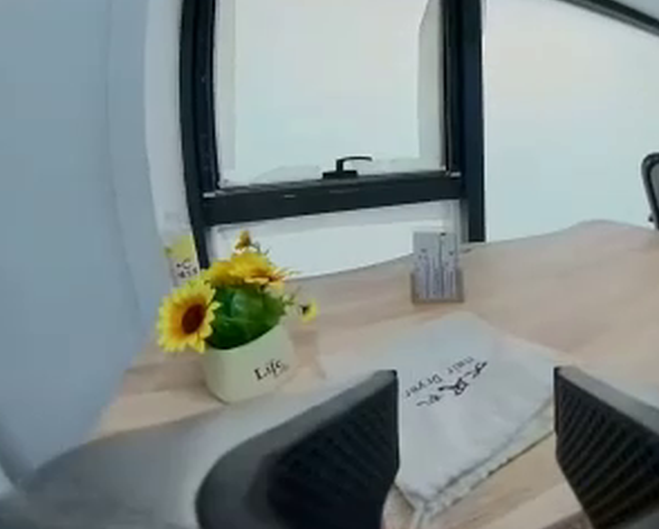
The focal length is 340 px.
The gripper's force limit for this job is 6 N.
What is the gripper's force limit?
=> The gripper's force limit is 6 N.
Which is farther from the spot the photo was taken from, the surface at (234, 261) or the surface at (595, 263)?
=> the surface at (595, 263)
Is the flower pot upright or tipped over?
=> The flower pot is upright.
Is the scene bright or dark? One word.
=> Bright
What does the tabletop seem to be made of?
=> The tabletop seems to be made of wood or a wood-look laminate.
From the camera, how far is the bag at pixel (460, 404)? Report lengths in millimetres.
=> 362 millimetres
